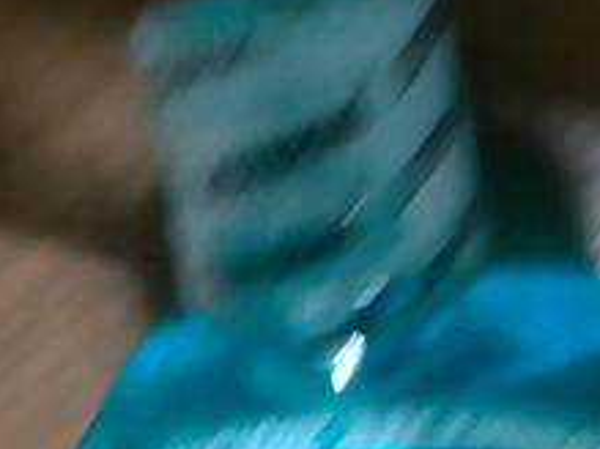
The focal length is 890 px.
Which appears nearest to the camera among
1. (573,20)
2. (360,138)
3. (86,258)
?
(360,138)

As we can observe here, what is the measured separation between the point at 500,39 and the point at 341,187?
0.04m

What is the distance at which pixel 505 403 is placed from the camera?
9.1 cm

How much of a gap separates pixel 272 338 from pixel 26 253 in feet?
0.17

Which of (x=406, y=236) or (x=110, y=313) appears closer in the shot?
(x=406, y=236)

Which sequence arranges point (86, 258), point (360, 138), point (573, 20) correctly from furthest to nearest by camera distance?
point (86, 258)
point (573, 20)
point (360, 138)

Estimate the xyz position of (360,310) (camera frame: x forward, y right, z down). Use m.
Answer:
(0.089, 0.006, 0.008)

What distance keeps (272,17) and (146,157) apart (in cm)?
4.6

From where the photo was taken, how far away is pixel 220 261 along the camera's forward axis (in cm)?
9.2

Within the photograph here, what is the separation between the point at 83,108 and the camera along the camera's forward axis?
122 mm

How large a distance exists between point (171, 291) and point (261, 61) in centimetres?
5.7

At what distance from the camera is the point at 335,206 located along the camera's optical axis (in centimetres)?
8.5

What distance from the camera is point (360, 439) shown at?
0.302ft

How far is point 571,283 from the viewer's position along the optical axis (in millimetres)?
104

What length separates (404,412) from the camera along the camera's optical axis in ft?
0.30

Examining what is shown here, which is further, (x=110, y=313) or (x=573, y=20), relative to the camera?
(x=110, y=313)

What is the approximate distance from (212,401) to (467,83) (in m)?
0.05

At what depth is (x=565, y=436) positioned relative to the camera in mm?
89

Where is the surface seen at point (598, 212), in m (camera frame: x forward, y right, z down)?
(0.115, 0.040, -0.002)

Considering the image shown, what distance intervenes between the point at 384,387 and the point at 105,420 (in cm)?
3.6

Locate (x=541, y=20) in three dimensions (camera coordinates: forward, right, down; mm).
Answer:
(107, 30, -25)

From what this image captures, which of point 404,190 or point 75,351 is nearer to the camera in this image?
point 404,190

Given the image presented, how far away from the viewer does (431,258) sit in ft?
0.29
